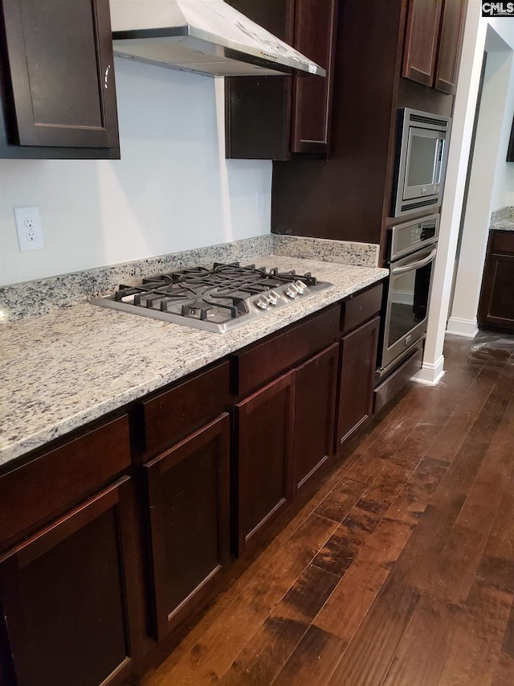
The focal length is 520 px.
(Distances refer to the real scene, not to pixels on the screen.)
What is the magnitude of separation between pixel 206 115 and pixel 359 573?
188 cm

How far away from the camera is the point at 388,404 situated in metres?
3.07

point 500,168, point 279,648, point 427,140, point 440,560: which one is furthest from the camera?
point 500,168

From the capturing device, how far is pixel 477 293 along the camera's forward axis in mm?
4180

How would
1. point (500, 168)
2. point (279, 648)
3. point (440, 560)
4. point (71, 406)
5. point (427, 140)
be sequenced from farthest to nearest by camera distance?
1. point (500, 168)
2. point (427, 140)
3. point (440, 560)
4. point (279, 648)
5. point (71, 406)

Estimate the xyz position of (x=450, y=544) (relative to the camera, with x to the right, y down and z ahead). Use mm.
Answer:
(740, 772, 1978)

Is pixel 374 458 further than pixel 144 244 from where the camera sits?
Yes

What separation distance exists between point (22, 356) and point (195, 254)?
42.2 inches

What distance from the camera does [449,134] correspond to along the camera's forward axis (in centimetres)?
284

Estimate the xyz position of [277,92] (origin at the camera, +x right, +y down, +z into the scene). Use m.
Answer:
(0.08, -1.02, 2.10)

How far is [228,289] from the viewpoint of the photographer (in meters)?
1.83

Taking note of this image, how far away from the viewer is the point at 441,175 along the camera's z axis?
286 cm

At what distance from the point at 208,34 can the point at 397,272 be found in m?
1.49

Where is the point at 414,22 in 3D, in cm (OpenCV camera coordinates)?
(66, -133, 215)

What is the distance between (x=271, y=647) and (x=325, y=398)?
907mm

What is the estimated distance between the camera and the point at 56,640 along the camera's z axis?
1.08 m

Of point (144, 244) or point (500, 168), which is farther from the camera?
point (500, 168)

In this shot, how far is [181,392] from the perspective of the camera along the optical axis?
1273mm

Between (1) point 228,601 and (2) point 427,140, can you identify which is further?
(2) point 427,140

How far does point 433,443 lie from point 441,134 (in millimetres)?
1613

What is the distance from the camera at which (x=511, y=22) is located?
3.46 meters

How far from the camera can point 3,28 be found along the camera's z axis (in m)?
1.08

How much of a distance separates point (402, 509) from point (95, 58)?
6.38ft
